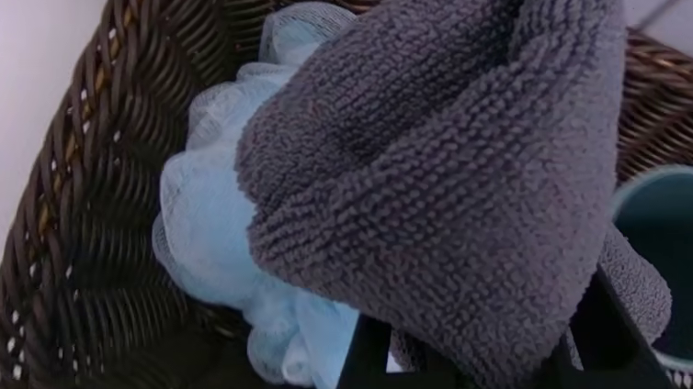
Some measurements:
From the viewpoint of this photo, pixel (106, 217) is 9 in away.
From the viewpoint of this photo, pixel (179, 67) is 9 in away.
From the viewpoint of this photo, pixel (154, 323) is 10 in away.
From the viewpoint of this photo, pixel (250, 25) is 10 in away.
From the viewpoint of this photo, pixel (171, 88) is 9 in away.
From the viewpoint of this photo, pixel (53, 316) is 8 in away.
